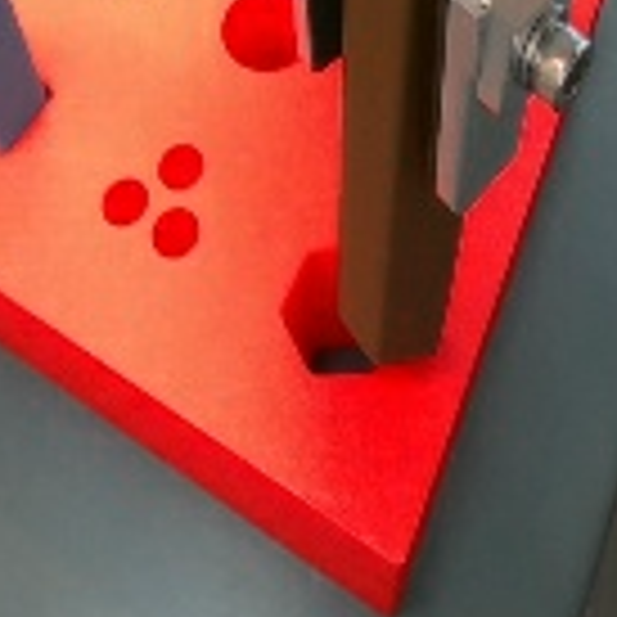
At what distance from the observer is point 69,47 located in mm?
260

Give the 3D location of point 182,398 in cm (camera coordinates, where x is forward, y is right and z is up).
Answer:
(20.6, -3.5, -1.9)

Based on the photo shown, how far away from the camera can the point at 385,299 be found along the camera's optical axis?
0.180 meters

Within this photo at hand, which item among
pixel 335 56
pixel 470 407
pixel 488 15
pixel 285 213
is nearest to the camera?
pixel 488 15

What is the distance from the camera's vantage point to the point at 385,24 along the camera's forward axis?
132mm

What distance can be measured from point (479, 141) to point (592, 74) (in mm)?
214

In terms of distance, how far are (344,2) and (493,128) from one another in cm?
3.6

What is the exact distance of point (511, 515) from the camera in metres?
0.238

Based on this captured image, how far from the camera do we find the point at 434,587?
23.1 centimetres

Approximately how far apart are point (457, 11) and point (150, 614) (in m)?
0.178

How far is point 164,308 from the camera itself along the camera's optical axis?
0.712ft

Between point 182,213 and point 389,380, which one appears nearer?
point 389,380

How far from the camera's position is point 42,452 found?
0.256 meters

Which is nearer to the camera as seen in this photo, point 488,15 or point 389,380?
point 488,15

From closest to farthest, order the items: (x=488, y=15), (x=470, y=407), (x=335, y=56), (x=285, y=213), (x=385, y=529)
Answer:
(x=488, y=15) → (x=335, y=56) → (x=385, y=529) → (x=285, y=213) → (x=470, y=407)

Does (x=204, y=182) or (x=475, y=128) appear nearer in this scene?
(x=475, y=128)

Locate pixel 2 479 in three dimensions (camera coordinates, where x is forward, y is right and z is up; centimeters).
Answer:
(25.3, -10.4, -4.3)

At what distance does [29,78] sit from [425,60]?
0.159m

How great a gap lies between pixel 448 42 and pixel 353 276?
0.072 meters

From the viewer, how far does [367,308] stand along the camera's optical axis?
187 mm

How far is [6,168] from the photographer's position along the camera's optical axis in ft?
0.788

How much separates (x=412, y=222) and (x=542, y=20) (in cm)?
6.2

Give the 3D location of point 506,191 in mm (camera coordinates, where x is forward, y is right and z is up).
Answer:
(228, 66, 29)
